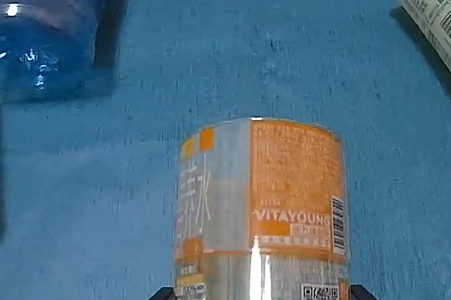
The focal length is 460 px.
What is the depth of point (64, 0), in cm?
16.6
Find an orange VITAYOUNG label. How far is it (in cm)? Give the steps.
Location: (296, 209)
Edge pixels: (297, 249), (299, 123)
Size in the image = sqrt((299 - 297)**2 + (249 - 123)**2) = 126 px
Actual size ~ 3.8 cm
Depth = focal length * actual size / size in the image = 460 * 3.8 / 126 = 13.9 cm
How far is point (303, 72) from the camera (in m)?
0.217
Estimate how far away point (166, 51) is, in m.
0.218
